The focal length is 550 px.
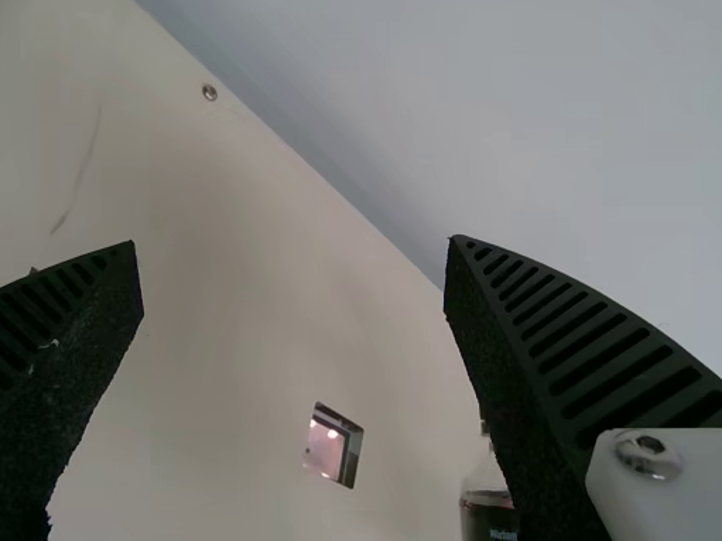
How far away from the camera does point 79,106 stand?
35.8 cm

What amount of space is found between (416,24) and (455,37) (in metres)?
0.035

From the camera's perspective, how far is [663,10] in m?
0.421

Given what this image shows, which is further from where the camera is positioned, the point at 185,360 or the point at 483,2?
the point at 483,2

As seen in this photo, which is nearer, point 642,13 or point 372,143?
point 642,13

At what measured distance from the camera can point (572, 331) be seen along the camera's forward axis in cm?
9.8

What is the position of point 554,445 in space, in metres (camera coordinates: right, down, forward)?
(0.027, 0.025, 0.080)

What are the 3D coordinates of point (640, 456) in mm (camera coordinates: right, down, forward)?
(34, 23, 69)

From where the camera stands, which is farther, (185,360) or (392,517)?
(392,517)

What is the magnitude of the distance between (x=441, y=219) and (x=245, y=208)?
0.268 metres

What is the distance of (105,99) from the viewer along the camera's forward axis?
37.5cm

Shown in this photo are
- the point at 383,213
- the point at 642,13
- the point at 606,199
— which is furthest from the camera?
the point at 383,213

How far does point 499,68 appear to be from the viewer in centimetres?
47.8

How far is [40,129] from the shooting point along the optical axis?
333mm

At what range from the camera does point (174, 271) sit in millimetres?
383

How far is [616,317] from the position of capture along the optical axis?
0.098 m

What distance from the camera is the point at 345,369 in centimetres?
49.5

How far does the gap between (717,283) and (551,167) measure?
0.745 feet

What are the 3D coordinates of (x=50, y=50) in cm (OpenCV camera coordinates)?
(-20.9, -14.8, 35.2)

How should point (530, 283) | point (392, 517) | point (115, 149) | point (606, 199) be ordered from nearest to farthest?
point (530, 283) → point (115, 149) → point (392, 517) → point (606, 199)

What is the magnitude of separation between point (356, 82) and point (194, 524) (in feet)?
1.274

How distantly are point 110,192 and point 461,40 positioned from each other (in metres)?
0.309

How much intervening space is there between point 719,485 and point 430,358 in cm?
54.4
